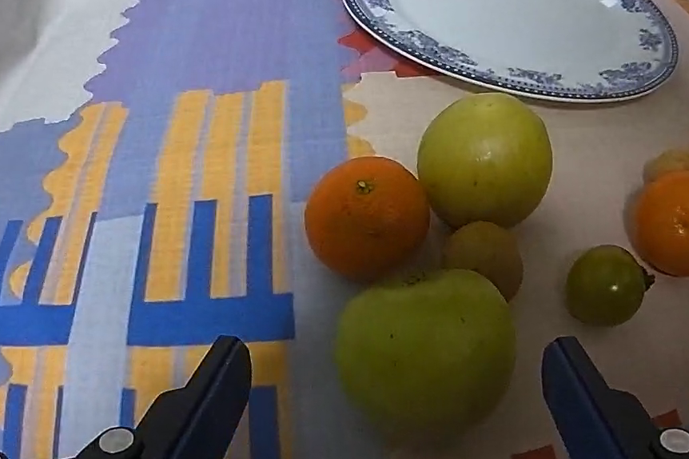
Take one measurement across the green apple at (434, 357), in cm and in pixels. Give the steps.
Physical size: about 4.5 cm
Opposite edges: (341, 379), (514, 340)
Apparent size = sqrt((514 - 341)^2 + (379 - 340)^2) = 177 px
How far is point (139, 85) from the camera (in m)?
0.235
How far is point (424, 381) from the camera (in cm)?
11.0
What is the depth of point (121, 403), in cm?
13.7
